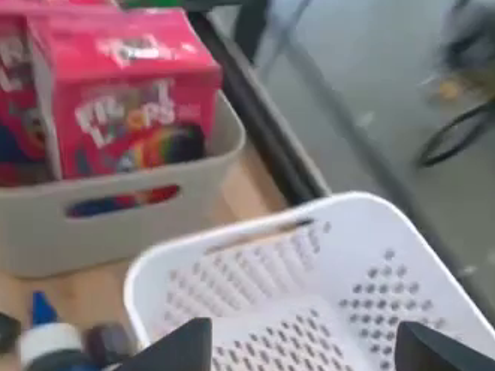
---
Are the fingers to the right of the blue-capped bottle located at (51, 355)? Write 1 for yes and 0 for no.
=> 1
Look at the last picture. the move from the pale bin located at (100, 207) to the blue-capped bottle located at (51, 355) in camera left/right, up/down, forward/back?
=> 16 mm to the left, 68 mm down, 18 mm back
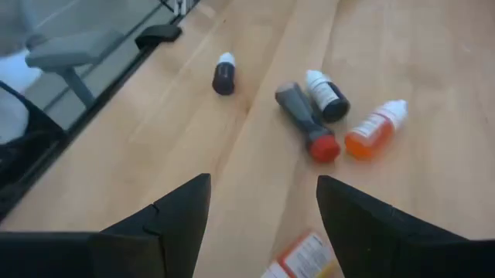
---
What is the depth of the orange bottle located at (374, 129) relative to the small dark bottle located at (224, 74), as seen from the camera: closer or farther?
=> Closer
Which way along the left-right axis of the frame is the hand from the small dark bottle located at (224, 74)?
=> Right
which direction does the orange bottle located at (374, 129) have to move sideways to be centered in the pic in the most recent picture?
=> Left
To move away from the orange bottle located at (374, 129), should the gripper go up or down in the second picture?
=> Down
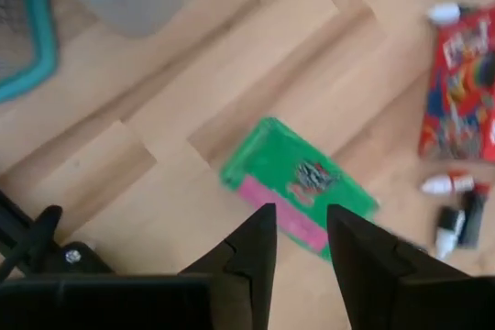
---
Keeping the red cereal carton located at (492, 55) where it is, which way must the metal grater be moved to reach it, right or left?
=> Right
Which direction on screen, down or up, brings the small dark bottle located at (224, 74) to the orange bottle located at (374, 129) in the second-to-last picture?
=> Down
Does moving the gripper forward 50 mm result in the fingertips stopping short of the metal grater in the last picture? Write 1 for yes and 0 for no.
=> 1
